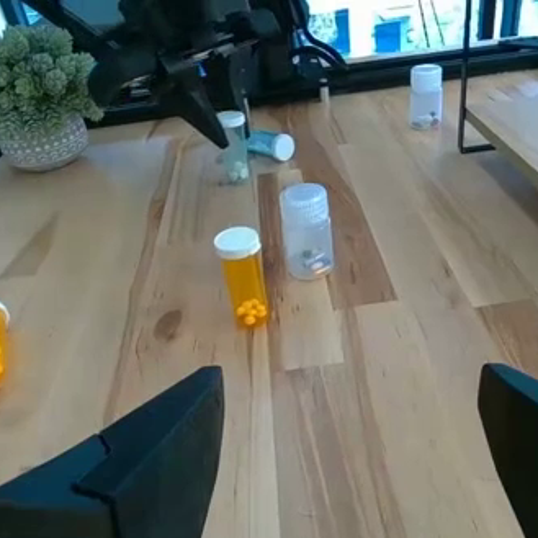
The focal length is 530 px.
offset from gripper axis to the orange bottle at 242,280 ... 51 mm to the left; 48 mm down
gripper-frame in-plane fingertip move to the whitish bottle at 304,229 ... 14 mm to the left; 28 mm down
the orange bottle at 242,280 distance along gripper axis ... 206 mm
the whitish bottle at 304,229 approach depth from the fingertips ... 251 mm
